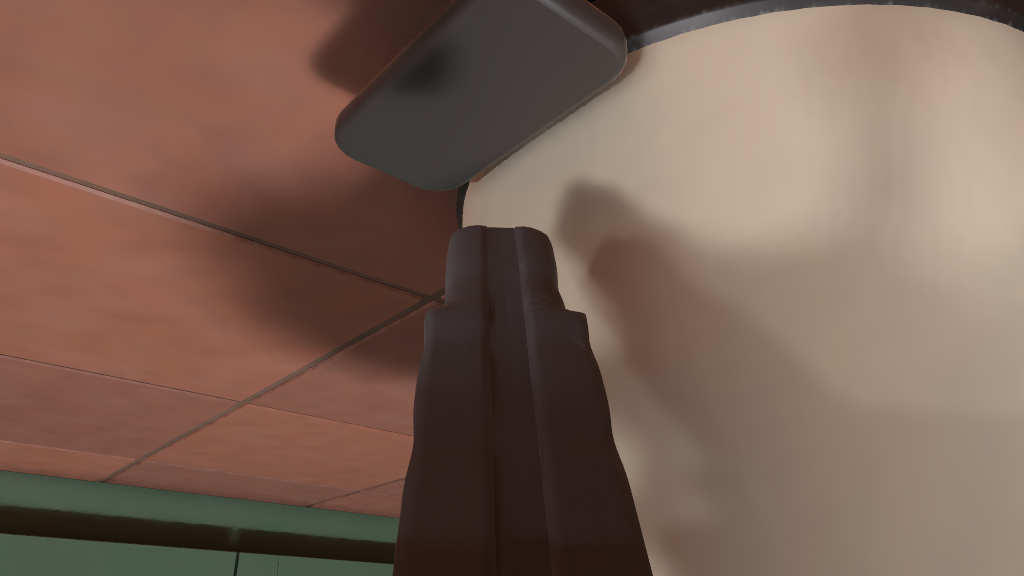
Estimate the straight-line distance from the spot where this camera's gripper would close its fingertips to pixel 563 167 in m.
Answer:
0.075

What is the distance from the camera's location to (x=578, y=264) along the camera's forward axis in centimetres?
21.7

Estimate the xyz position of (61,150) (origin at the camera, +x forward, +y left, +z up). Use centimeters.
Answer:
(32.2, 19.0, 5.8)

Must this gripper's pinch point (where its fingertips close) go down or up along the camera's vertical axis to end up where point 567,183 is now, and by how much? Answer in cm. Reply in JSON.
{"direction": "up", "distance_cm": 2.6}

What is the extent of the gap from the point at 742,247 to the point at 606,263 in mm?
37

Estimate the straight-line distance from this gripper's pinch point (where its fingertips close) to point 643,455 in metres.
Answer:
0.059

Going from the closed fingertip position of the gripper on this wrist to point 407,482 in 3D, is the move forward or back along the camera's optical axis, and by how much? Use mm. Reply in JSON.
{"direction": "back", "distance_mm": 77}

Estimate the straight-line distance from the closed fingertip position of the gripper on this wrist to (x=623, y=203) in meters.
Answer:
0.060

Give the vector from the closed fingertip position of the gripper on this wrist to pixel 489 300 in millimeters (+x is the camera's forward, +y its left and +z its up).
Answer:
(-34, 1, -8)

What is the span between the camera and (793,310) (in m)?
0.181

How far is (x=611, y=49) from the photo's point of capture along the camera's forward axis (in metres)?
0.208

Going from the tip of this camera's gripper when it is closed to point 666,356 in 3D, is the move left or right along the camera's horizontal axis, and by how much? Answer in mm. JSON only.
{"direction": "right", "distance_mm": 41}

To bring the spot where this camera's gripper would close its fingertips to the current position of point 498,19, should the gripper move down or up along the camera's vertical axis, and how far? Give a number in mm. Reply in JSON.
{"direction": "up", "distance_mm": 64}

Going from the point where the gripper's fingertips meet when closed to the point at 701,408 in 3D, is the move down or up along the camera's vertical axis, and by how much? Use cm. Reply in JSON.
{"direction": "down", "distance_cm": 3.4}

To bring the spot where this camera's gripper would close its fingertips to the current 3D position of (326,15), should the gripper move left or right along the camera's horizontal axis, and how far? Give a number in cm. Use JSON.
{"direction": "left", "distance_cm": 5.9}

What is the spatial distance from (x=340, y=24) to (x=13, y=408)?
1.900ft

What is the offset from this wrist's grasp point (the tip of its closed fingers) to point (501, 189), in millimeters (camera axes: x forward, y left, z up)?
(92, 1, 28)

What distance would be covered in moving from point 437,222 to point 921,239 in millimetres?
237

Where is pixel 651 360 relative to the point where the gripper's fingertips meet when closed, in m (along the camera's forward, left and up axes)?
(0.023, -0.038, -0.024)

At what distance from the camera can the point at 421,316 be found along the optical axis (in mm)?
482
